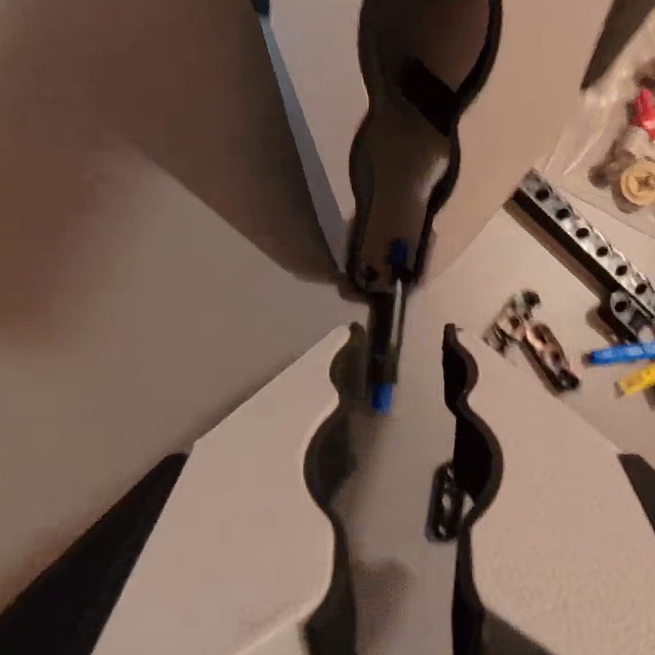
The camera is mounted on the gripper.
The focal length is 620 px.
### The point at <313, 398> and the point at <576, 599>: which of them is farther from the lens? Format: JSON
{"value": "point at <313, 398>"}

### When you look at this photo, can you tell me which of the two, the point at <535, 336> or the point at <610, 501>, is positioned farther away from the camera that took it? Format: JSON
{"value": "point at <535, 336>"}

### So how far away from us is the point at <647, 63> in this picture? [cm] Format: JSON
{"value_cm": 18.9}

### Camera-to-point at <422, 399> range? [cm] Format: JSON
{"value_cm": 17.3}

